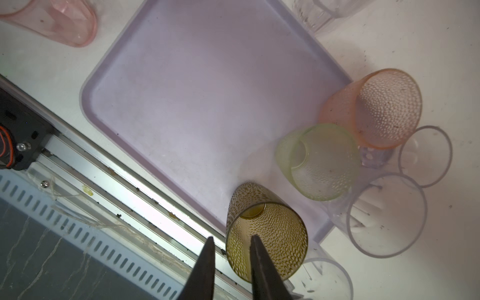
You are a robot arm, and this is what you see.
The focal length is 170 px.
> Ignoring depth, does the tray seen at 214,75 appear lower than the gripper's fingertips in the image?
No.
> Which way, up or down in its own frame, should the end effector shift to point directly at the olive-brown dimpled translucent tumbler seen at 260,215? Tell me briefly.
The gripper should go down.
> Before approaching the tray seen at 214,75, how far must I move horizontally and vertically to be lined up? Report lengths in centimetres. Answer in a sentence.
In its own frame, the gripper should go toward the tray seen at 214,75 by 2.7cm left and 7.0cm up.
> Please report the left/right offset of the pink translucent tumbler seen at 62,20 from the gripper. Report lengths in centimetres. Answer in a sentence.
To line the gripper up with the pink translucent tumbler seen at 62,20, it needs to move 18.1cm left.
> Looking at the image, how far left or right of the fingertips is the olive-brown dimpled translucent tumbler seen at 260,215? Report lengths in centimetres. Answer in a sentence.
The left/right displacement of the olive-brown dimpled translucent tumbler seen at 260,215 relative to the tool tip is 4.0cm right.
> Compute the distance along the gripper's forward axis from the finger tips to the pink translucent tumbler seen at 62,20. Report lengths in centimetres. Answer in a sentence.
The axial distance from the jaws to the pink translucent tumbler seen at 62,20 is 15.1cm.
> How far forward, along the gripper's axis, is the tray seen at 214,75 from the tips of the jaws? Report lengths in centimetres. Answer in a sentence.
To be level with the tray seen at 214,75, the gripper must still advance 18.3cm.
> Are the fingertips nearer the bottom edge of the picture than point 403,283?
No.
